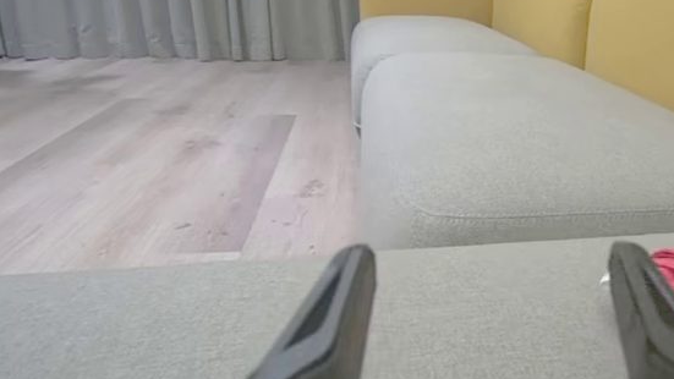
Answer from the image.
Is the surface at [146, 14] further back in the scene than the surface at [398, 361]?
Yes.
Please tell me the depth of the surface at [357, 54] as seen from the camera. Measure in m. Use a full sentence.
From the lens, the surface at [357, 54] is about 2.07 meters away.
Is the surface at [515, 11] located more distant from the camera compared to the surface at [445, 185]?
Yes.
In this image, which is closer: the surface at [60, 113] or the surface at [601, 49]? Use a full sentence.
Comparing the surface at [60, 113] and the surface at [601, 49], the smaller distance from the camera belongs to the surface at [601, 49].
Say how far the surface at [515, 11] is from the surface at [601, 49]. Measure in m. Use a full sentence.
A string stretched from the surface at [515, 11] to the surface at [601, 49] would measure 0.86 meters.
